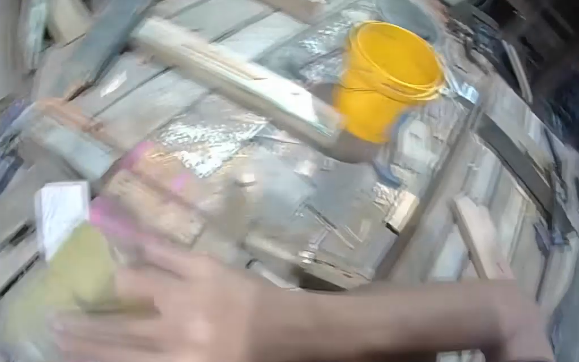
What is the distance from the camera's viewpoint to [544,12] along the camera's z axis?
141.7 cm

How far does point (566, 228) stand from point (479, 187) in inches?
22.81

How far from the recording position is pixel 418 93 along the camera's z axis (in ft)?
2.754

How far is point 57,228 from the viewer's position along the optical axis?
0.611ft

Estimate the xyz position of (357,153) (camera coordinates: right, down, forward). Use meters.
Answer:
(0.185, -0.076, 0.944)

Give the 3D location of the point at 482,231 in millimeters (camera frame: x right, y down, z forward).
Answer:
(520, 123, 822)

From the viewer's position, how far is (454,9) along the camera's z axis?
1.482 metres

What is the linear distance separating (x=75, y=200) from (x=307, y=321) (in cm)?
17.0

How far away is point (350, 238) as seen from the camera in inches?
32.90

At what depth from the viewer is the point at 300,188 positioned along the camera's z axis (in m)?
0.863

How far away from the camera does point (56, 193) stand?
0.193 meters

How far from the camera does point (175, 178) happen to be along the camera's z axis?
0.779 meters

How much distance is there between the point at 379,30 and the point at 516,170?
0.653 meters

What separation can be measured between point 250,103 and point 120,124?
0.350m

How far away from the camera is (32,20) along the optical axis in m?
0.717

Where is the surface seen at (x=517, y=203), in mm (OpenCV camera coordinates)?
(738, 55, 948)
